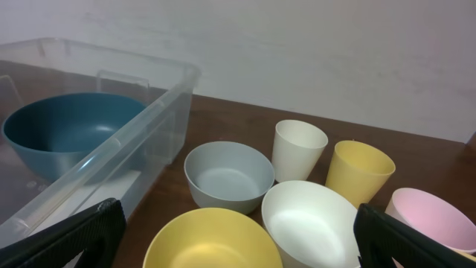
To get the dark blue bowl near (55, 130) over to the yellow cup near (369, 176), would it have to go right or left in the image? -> Right
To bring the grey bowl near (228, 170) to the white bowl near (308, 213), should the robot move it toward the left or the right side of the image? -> Right
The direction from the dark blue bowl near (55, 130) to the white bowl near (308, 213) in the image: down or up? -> Down
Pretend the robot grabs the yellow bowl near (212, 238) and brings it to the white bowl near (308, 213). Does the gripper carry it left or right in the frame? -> Right
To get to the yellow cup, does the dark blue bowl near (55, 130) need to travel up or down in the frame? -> Down
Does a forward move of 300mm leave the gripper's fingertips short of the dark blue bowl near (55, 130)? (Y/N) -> N
